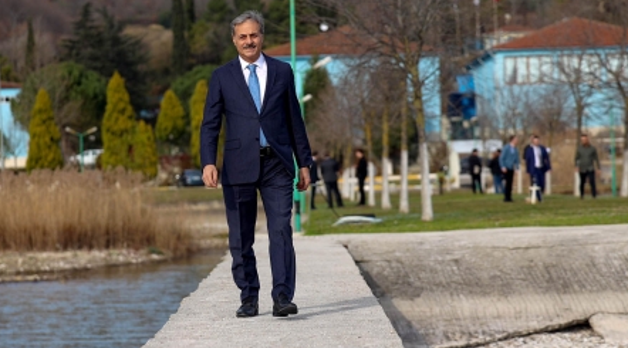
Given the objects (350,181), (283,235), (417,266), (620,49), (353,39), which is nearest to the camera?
(283,235)

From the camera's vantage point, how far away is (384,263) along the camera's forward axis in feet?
58.5

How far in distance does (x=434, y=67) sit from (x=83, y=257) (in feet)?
36.1

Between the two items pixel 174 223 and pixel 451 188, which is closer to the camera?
pixel 174 223

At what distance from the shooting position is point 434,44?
34.3m

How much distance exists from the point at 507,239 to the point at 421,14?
13.6m

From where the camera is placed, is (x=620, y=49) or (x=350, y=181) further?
(x=350, y=181)

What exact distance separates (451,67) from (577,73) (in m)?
8.30

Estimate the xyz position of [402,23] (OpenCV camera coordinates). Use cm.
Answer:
(192, -326, 3183)

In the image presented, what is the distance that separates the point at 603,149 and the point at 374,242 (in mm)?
46619

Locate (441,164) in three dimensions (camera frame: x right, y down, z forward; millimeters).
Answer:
(5869, -461, 67990)

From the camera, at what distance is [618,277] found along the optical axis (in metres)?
17.7

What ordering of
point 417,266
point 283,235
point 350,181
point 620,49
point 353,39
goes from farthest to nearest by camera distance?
point 350,181 > point 620,49 > point 353,39 > point 417,266 > point 283,235

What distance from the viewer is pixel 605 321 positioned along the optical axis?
16101 millimetres

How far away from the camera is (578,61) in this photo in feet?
151

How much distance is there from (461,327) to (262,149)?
6.40 metres

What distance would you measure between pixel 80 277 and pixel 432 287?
1537 centimetres

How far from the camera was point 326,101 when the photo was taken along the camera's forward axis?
63243 millimetres

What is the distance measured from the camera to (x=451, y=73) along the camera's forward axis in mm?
38163

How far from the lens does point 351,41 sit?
1299 inches

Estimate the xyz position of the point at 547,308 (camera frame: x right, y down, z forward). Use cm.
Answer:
(269, 156, 1704)

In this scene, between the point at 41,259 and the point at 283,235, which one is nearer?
the point at 283,235

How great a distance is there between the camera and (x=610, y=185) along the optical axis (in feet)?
175
